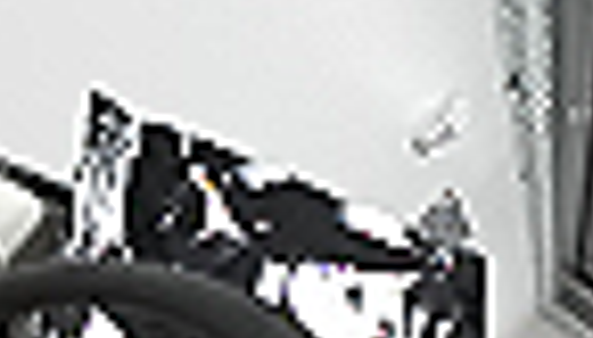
Looking at this photo, is pixel <415, 61> or pixel <407, 177> farther from where the picture was taken?
Answer: pixel <407, 177>
What's the straight distance from pixel <61, 28> over to pixel <415, 61>, in cm? Leave out the unit.
Answer: 72
Pixel <317, 144> from pixel <407, 177>, distance, in cm? Leave out the unit.
Answer: 41
Going by depth from the camera, is pixel <308, 169> the nearer one relative to pixel <37, 86>?
Answer: nope
How far away does pixel <61, 28> sit from the point where this was shot, in cm? Leave out the unit.
Answer: 67
need distance pixel <37, 86> to pixel <308, 169>
[cm] Leave out the unit.
Answer: 58
Distance of pixel <514, 251> from camera < 200 cm?
Answer: nope
distance from camera to pixel <317, 144>, in cm? Leave out the unit.
Answer: 118
